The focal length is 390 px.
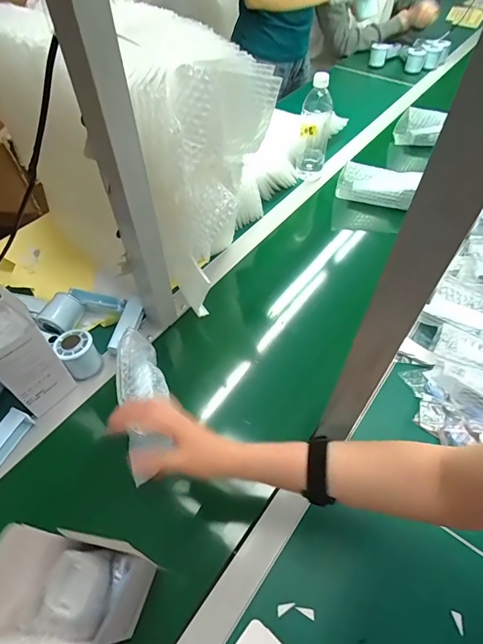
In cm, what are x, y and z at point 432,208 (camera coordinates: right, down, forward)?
(14.6, -8.6, 29.4)

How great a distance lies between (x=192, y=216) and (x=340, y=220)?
500mm

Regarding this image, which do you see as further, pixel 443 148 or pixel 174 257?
pixel 174 257

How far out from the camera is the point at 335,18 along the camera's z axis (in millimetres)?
1229

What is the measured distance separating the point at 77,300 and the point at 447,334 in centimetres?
59.2

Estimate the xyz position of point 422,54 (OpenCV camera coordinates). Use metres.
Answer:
(0.567, -0.839, 1.214)

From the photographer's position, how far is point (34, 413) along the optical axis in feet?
1.832

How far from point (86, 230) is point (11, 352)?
26.7cm

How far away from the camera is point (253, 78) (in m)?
0.494

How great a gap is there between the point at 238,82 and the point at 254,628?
2.098ft

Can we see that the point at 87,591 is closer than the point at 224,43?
Yes

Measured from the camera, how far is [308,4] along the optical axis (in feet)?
3.329

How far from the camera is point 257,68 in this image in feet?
1.579

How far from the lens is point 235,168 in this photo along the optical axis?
587mm

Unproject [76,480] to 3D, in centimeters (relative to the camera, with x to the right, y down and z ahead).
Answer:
(-30.4, 29.3, 71.4)

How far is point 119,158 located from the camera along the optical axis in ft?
1.380

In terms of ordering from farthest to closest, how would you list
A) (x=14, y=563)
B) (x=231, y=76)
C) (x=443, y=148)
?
(x=231, y=76), (x=14, y=563), (x=443, y=148)

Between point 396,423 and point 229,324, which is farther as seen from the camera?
point 229,324

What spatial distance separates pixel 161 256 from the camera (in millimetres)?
568

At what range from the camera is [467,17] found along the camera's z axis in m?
1.672

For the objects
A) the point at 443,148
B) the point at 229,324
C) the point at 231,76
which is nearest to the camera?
the point at 443,148

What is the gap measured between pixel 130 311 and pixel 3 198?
710 mm

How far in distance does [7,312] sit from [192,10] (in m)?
1.374
